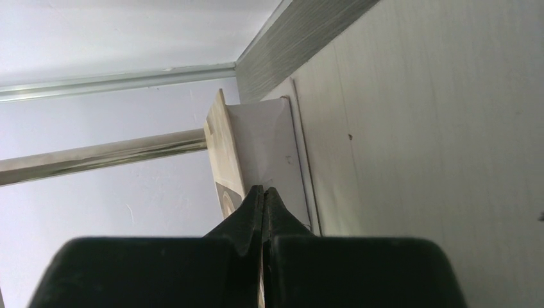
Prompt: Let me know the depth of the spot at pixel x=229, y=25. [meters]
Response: ~0.397 m

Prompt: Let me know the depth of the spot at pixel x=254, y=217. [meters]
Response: ~0.097 m

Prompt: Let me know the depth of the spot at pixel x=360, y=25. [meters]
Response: ~0.093 m

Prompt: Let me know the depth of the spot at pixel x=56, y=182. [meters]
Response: ~0.607 m

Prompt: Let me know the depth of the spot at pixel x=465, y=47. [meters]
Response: ~0.060 m

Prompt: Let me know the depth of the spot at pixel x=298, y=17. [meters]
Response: ~0.275 m

